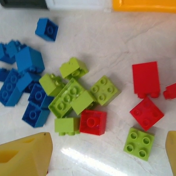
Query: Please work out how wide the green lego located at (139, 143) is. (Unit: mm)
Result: Just about 31 mm.
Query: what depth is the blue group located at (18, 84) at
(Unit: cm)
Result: Around 26.2 cm.
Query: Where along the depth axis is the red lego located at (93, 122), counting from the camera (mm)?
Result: That's 219 mm.
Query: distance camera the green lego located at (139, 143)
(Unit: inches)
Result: Its depth is about 7.7 in.
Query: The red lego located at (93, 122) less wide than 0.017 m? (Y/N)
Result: N.
